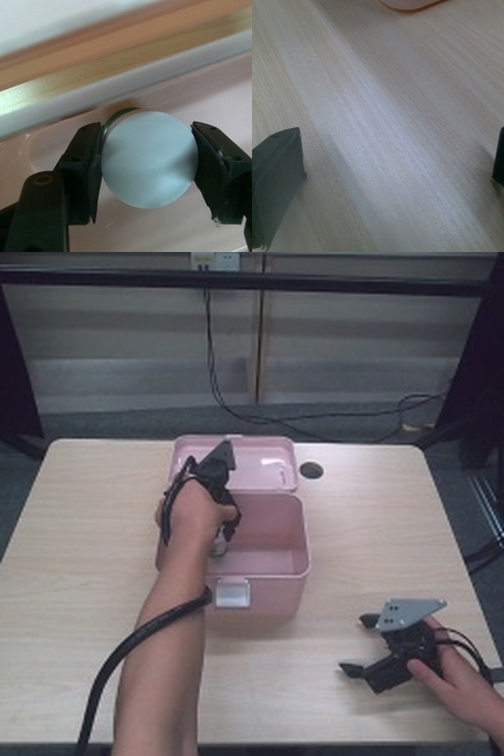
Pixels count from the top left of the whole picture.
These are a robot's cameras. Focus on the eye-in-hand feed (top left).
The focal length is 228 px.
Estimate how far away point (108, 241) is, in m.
0.170
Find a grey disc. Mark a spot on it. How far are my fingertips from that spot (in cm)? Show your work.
Where the fingertips would meet: at (145, 139), depth ≈ 11.2 cm
Grey disc: at (149, 160), depth ≈ 9.1 cm
Forward = object depth - fingertip depth = 9.1 - 11.2 = -2.1 cm
Right of the fingertips ≈ 0.0 cm
Down from the fingertips ≈ 0.7 cm
Distance = √(forward² + right² + down²) = √((-2.1)² + 0.0² + 0.7²) = 2.2 cm
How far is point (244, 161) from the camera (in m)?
0.073
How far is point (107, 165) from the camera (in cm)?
9.1
